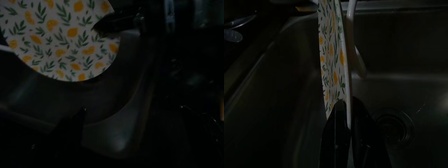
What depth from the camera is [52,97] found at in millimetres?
423

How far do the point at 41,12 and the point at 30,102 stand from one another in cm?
24.9

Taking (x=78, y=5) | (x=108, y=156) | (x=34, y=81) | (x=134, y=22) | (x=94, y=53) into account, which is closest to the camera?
(x=108, y=156)

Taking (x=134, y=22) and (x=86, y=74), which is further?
(x=86, y=74)

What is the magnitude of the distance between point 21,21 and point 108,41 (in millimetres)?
131

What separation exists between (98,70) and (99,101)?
0.447 feet

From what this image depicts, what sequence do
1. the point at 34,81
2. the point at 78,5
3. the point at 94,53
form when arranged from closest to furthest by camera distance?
the point at 78,5, the point at 94,53, the point at 34,81

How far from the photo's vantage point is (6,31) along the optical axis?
0.250m

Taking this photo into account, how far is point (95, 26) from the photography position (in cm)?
23.6

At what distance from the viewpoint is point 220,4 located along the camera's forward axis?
5.96 inches

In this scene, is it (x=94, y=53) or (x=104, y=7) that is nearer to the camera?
(x=104, y=7)

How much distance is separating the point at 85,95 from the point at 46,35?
193mm

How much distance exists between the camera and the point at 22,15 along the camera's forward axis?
0.785 ft

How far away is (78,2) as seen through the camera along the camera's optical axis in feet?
0.715

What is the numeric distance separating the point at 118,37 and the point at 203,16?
0.116m

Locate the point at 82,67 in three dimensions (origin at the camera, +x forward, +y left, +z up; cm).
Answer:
(28.7, 5.0, 2.8)

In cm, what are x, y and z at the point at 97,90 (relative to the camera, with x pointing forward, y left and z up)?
(41.8, 3.6, -1.6)

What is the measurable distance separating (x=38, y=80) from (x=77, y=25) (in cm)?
26.9

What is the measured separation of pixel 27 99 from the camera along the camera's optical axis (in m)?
0.416

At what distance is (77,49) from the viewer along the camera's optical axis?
0.269 metres

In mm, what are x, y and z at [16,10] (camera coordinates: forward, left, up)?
(234, 134, 104)

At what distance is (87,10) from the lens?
22.3 cm

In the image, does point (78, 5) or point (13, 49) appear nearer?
point (78, 5)
